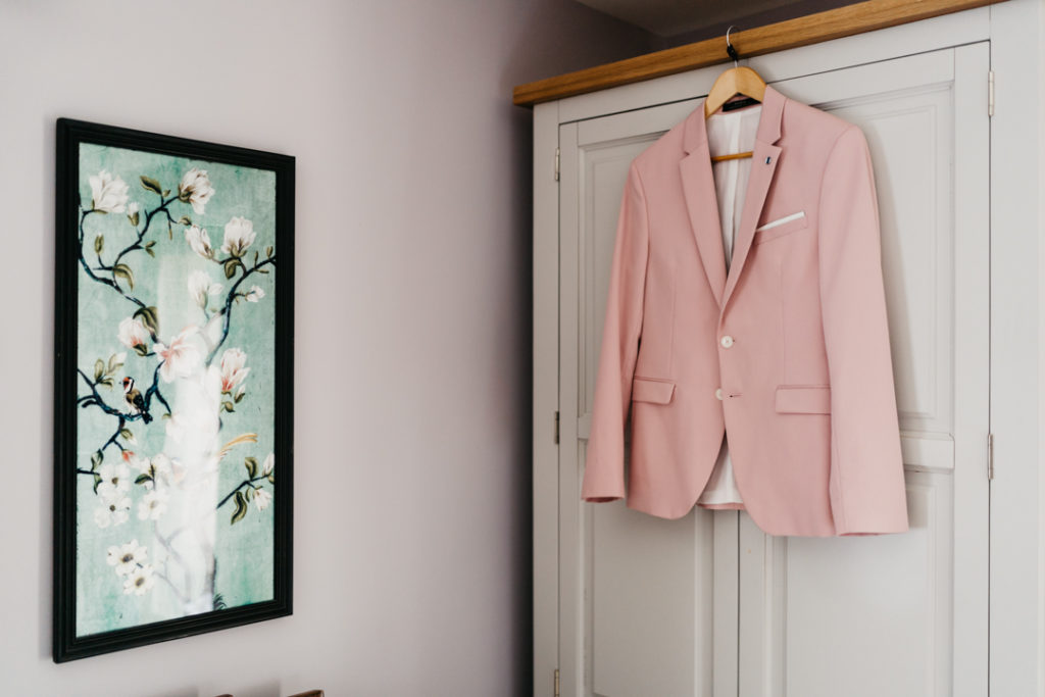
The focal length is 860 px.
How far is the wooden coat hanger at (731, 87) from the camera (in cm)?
189.6
